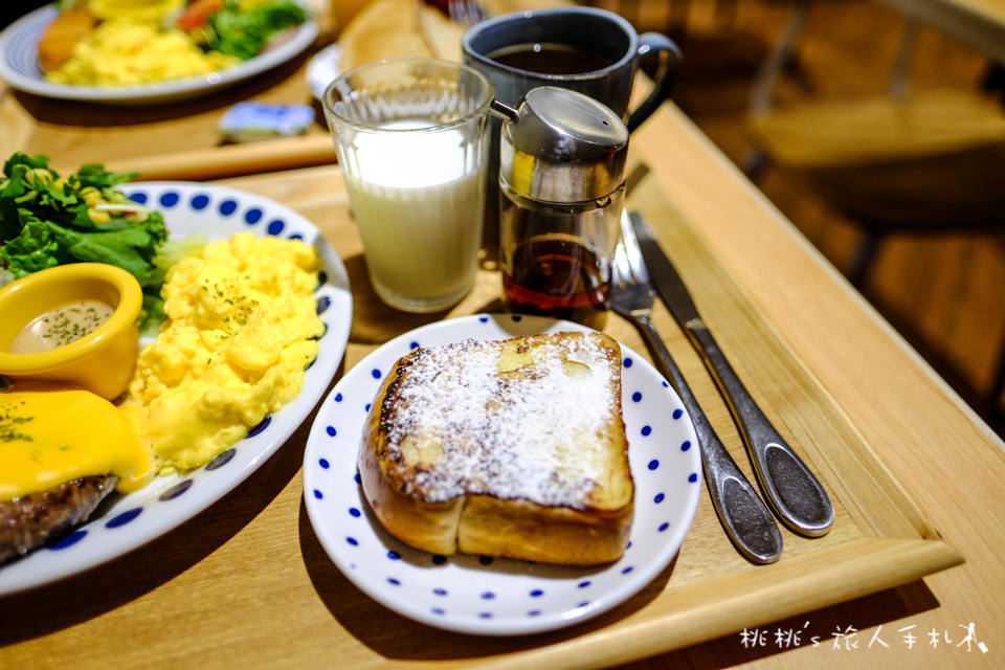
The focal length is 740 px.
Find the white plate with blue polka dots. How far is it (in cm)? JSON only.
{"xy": [483, 575], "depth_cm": 28.0}
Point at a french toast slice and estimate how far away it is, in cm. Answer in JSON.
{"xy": [504, 450], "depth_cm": 28.4}
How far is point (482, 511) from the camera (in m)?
0.274
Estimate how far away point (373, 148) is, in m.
0.364
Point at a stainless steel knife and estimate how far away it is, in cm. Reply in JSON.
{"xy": [747, 416], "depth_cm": 33.9}
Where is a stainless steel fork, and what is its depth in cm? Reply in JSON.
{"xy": [713, 451], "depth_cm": 32.3}
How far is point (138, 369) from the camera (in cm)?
35.3
